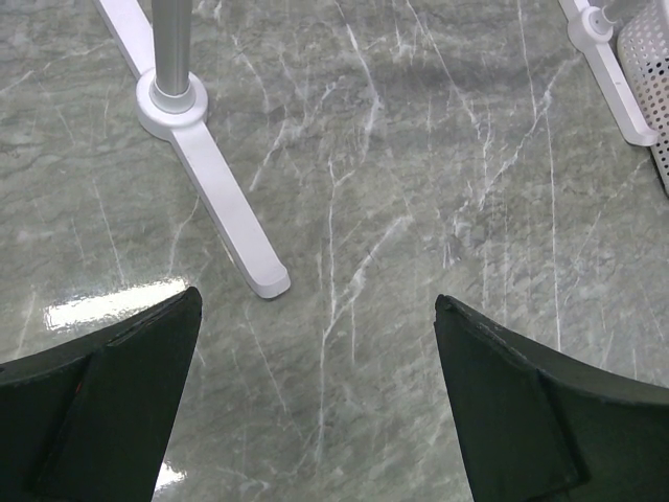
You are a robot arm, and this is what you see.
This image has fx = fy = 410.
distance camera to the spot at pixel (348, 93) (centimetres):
43
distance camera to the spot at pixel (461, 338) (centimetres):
12
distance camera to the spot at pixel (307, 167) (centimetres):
40
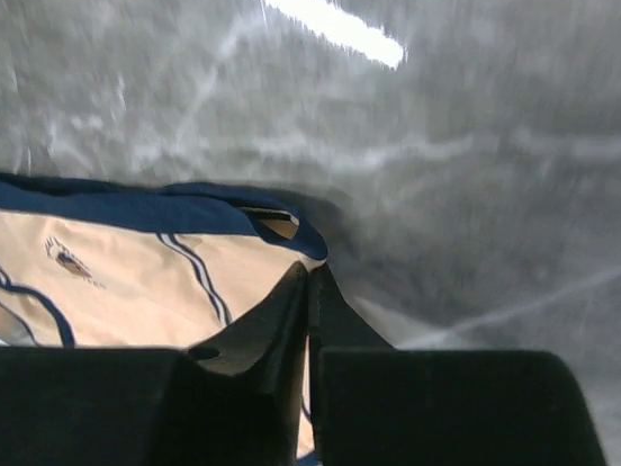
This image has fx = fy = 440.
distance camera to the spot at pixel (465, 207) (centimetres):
11
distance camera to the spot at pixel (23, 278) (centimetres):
27
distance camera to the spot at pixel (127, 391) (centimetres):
3
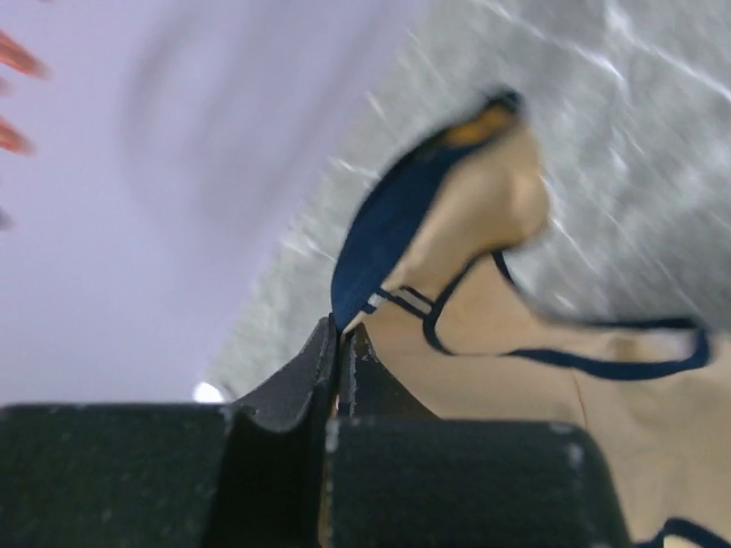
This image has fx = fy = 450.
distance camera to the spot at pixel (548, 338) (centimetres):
26
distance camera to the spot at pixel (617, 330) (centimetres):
24
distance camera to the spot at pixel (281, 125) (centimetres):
53
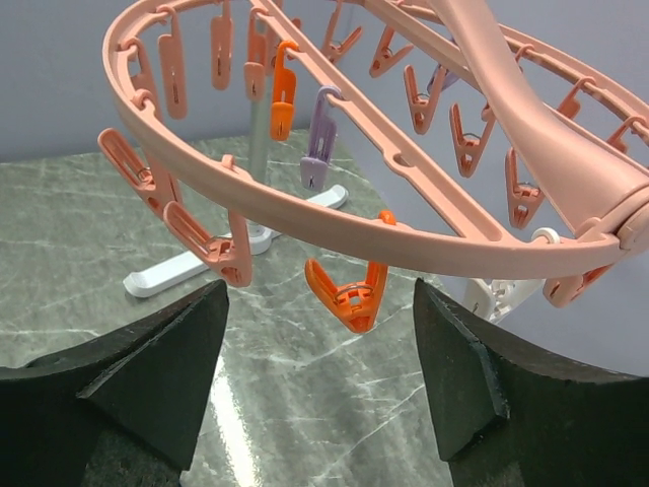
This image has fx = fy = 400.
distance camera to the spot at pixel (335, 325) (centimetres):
55
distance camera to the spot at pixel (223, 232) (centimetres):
61
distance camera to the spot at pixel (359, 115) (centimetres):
20
